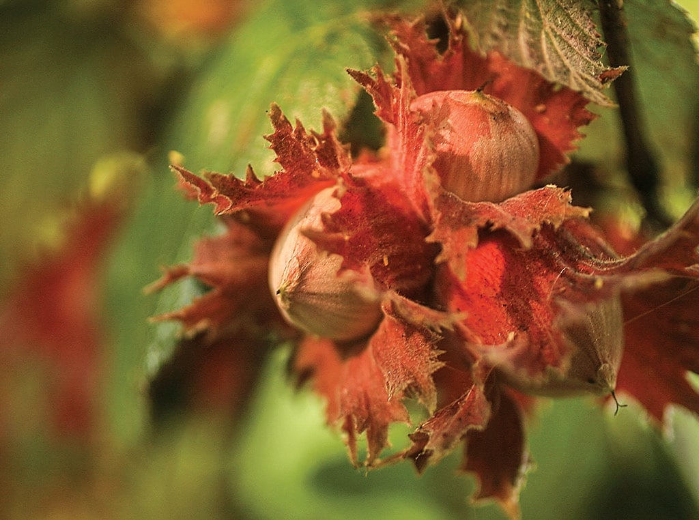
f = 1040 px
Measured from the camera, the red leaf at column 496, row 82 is 13cm away.
